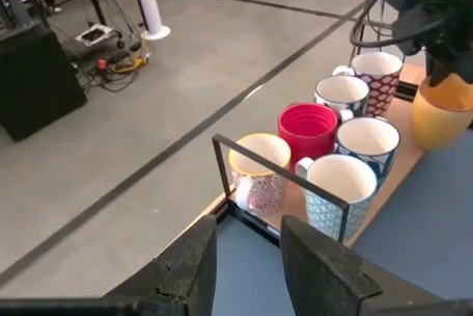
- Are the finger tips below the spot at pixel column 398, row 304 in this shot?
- No.
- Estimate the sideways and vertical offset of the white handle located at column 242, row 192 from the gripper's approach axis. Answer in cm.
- The alignment correction needed for the white handle located at column 242, row 192 in the end effector's frame is 2.0 centimeters right and 12.4 centimeters down.
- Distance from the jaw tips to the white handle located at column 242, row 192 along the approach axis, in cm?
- To be level with the white handle located at column 242, row 192, the gripper must still advance 31.1 centimeters.
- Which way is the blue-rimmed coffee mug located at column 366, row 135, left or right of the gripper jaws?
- To center on the blue-rimmed coffee mug located at column 366, row 135, the arm must translate right.
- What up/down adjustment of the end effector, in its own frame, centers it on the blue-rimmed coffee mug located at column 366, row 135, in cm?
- For the arm to point straight at the blue-rimmed coffee mug located at column 366, row 135, its up/down shift in gripper coordinates is 5.8 centimeters down.
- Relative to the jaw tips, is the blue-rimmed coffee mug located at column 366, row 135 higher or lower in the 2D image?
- In the 2D image, the blue-rimmed coffee mug located at column 366, row 135 appears higher than the jaw tips.
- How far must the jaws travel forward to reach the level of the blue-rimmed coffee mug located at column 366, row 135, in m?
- The forward offset of the blue-rimmed coffee mug located at column 366, row 135 from the gripper's fingertips along the tool axis is 0.359 meters.
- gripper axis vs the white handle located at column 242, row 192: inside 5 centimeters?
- No.
